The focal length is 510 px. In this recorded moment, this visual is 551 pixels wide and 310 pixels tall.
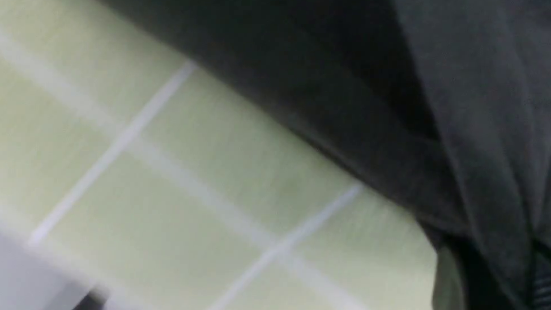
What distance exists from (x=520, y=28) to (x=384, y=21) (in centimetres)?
3.2

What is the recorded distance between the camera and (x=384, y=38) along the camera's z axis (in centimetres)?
11.5

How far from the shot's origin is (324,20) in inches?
4.55

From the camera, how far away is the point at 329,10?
0.11 m

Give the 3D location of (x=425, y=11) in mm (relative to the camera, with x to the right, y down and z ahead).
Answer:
(33, -32, 112)

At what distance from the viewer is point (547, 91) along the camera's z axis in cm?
11.8

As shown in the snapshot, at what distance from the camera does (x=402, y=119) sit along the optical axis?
0.395 feet

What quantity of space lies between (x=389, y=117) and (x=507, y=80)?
0.03m

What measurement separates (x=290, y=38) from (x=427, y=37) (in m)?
0.03

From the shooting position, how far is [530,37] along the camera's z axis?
0.12 meters

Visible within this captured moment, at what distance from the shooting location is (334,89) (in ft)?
0.39

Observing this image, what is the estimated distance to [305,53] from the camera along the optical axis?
11.7 cm

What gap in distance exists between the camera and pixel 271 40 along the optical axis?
0.12m

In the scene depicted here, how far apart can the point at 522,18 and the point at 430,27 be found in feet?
0.07

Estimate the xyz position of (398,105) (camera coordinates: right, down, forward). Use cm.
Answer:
(2.9, -1.2, 12.0)

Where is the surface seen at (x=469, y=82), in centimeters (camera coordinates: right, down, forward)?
(4.4, -1.6, 11.4)

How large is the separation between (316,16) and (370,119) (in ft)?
0.09
